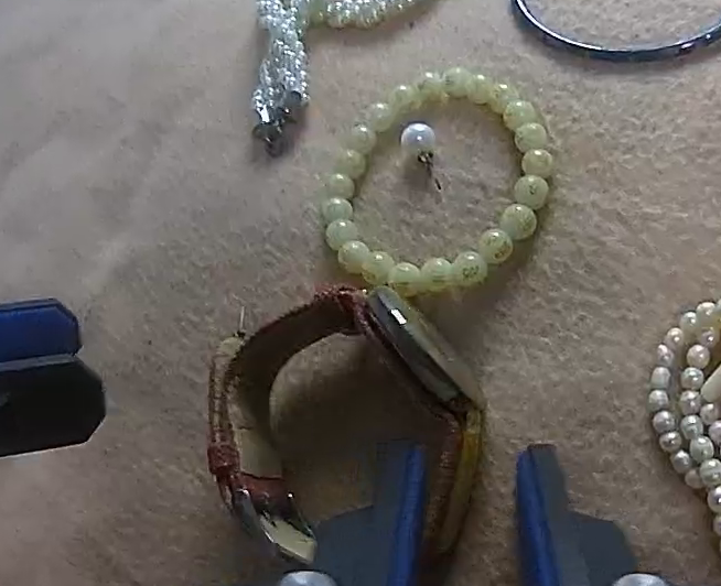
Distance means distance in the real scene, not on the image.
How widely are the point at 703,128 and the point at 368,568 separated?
4.63 inches

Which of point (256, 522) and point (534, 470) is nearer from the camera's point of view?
point (534, 470)

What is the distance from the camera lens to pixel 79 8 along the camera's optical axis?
12.16 inches

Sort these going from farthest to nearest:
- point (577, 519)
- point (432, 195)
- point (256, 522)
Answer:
point (432, 195) > point (256, 522) > point (577, 519)

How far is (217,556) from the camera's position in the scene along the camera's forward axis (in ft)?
0.499

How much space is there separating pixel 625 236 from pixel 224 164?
12.1cm

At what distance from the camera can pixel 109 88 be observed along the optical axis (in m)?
0.256

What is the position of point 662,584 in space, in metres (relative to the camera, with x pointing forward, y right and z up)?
(0.074, 0.037, -0.038)

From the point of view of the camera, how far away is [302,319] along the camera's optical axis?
0.469 ft

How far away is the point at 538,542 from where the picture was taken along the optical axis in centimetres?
9.0

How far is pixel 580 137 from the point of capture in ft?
0.491

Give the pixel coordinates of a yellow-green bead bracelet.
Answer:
[439, 190]

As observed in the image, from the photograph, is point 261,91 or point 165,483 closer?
point 165,483

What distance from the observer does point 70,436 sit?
131 millimetres

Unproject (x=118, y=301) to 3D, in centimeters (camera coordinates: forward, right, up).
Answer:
(20.2, -7.5, -0.3)

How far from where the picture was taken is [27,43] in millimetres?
325

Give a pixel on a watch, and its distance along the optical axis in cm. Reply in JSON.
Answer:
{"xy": [345, 399], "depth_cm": 15.1}

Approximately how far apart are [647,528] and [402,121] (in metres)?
0.117

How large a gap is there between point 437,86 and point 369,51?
35mm
